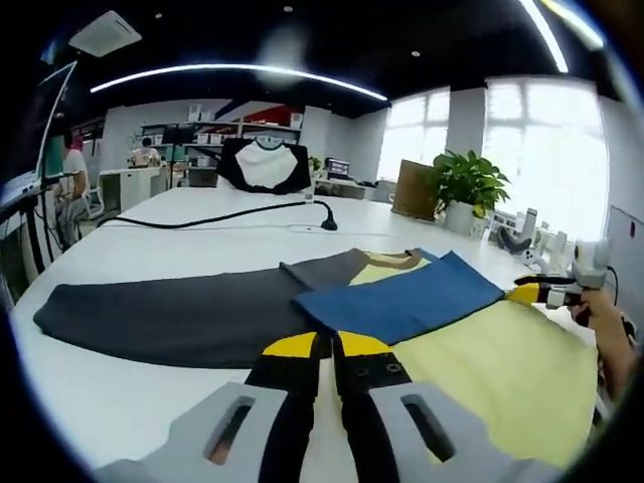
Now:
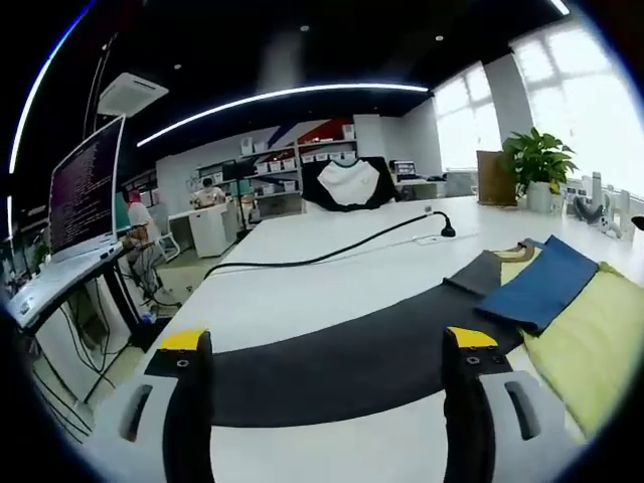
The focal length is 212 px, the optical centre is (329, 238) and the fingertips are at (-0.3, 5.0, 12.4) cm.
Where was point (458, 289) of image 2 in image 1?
[289, 276]
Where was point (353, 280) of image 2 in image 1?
[201, 247]
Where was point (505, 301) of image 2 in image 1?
[337, 302]
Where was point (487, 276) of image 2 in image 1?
[336, 272]
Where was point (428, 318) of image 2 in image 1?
[235, 295]
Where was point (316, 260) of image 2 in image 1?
[184, 225]
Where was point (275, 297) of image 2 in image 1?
[132, 250]
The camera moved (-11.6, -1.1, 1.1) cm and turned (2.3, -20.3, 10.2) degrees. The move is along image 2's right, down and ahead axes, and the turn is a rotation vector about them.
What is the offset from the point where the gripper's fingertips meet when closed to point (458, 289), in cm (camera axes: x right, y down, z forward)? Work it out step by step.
Match in image 1: (289, 276)
Lens distortion: too large to triangulate
Depth by eye ~ 23.5 cm
Right of the camera ~ 16.9 cm
Down from the camera ~ 6.6 cm
From the fingertips = (right, down, depth) - fingertips = (16.9, 6.6, 23.5) - (-0.3, 5.0, 12.4) = (17.2, 1.6, 11.1) cm
Would the fingertips close on that exact spot? no
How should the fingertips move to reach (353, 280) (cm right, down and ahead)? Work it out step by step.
Match in image 1: (201, 247)
Lens distortion: too large to triangulate
Depth by eye ~ 31.1 cm
Right of the camera = (x - centre x) * depth / focal length = (353 - 329) * 31.1 / 212 = 3.5 cm
Down from the camera = (y - centre y) * depth / focal length = (280 - 238) * 31.1 / 212 = 6.2 cm
From the fingertips = (right, down, depth) - fingertips = (3.5, 6.2, 31.1) - (-0.3, 5.0, 12.4) = (3.8, 1.2, 18.7) cm
Would the fingertips close on that exact spot? no
